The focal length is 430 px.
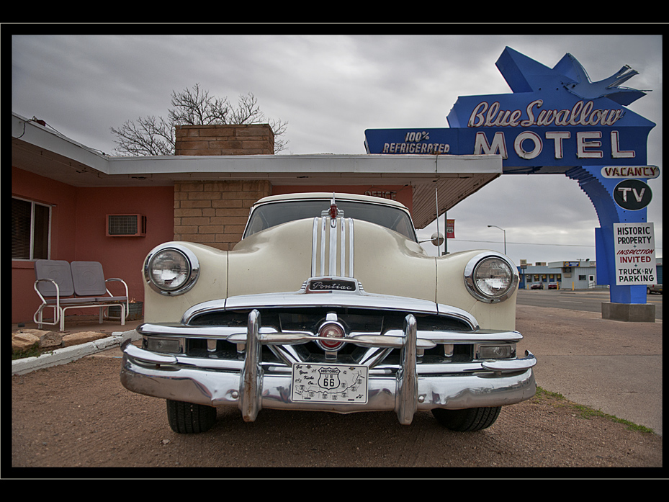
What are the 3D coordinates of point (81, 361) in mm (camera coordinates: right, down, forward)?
(-2619, 1149, 4441)

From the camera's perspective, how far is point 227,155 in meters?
7.01

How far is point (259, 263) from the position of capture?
256cm

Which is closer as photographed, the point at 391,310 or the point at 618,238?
the point at 391,310

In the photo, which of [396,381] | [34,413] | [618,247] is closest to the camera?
[396,381]

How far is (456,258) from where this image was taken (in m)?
2.55

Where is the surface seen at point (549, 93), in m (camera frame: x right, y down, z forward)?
(4.74, -3.48, 9.40)

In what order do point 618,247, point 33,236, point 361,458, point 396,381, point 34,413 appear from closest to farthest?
point 396,381 < point 361,458 < point 34,413 < point 33,236 < point 618,247

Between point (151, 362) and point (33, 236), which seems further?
point (33, 236)

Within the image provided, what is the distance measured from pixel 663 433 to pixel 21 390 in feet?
14.4

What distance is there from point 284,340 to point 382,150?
758 centimetres

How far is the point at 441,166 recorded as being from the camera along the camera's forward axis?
22.3ft

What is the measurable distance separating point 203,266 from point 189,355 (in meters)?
0.55

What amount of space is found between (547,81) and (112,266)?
9862 millimetres

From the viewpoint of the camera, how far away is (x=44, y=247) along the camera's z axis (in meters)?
7.24

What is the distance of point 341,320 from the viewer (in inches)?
84.4

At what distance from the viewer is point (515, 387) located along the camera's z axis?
209 cm

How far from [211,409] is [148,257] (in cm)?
97

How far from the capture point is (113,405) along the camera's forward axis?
3.17 meters

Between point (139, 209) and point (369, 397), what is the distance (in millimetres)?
6986

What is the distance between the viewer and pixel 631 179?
9.02 m

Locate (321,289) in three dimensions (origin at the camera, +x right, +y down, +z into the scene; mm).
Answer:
(-70, 206, 2305)
